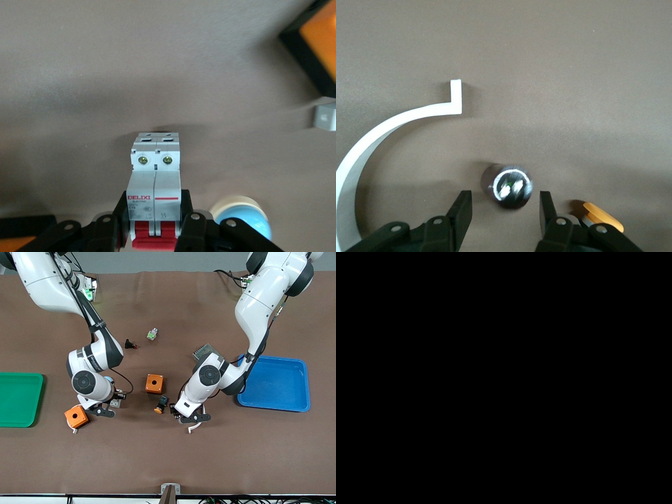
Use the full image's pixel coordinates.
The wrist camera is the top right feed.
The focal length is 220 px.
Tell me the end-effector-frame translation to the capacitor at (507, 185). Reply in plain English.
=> To get to the capacitor at (507, 185): 0.3 cm right, 2.6 cm up and 1.7 cm back.
